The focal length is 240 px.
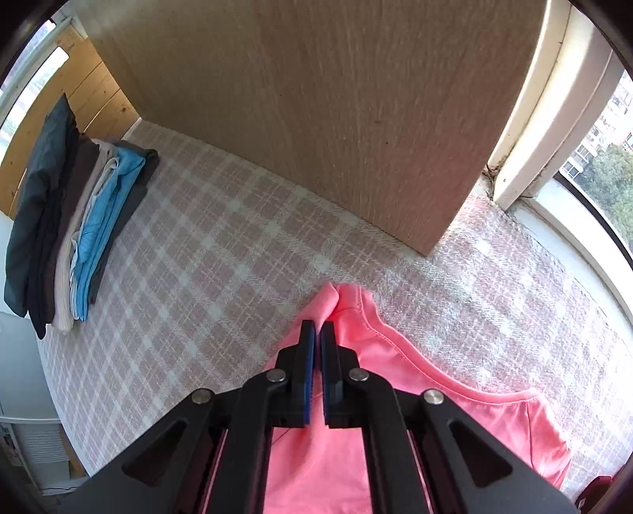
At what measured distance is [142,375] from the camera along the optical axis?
0.533ft

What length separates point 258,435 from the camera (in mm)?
51

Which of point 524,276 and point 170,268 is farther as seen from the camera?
point 170,268

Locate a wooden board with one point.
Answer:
(316, 110)

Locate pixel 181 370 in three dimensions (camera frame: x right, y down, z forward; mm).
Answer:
(-106, 83, 156)

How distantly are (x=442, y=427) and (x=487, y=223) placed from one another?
0.139 meters

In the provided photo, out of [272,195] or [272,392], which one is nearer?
[272,392]

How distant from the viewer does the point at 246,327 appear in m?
0.156

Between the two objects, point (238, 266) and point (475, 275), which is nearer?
point (475, 275)

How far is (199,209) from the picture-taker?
0.195 meters

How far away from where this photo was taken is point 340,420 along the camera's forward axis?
6.7 cm

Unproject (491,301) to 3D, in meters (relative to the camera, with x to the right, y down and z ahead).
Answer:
(0.110, 0.023, 0.125)

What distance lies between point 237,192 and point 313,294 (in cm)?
10.8

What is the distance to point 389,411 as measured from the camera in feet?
0.198

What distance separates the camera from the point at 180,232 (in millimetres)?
193

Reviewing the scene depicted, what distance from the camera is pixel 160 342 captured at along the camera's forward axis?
0.167 meters

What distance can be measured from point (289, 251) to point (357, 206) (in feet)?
0.178

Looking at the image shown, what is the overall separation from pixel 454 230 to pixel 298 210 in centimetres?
10.9
